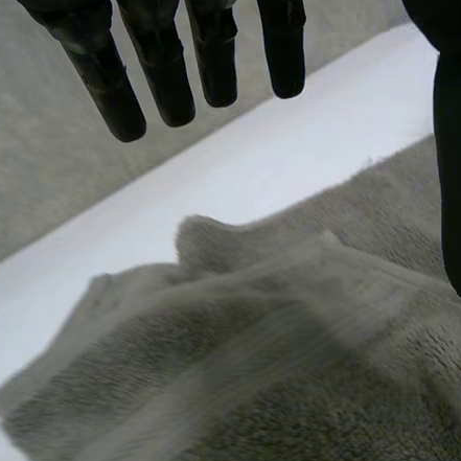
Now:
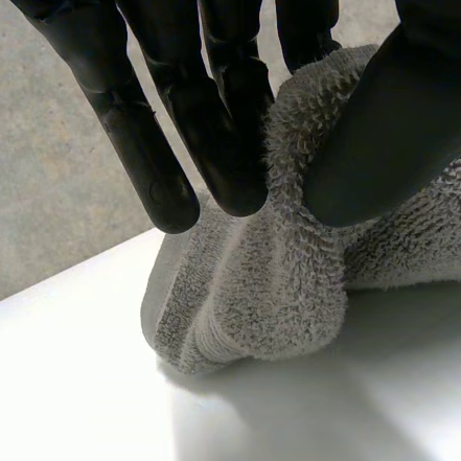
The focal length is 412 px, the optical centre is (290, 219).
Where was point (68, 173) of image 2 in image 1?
out of view
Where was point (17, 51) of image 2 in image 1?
out of view
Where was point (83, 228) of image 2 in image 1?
out of view
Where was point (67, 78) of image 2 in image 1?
out of view
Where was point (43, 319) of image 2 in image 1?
out of view
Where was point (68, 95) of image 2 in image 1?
out of view
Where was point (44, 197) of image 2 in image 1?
out of view
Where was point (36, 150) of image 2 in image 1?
out of view
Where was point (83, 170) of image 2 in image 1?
out of view
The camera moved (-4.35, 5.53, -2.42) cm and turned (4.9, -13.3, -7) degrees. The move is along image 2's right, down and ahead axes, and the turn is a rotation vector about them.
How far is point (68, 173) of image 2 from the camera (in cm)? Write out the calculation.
Match in image 1: out of view, so can't triangulate
Estimated depth ≈ 62.6 cm
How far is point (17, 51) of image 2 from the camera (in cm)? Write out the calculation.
Match in image 1: out of view, so can't triangulate
Estimated depth ≈ 57.4 cm
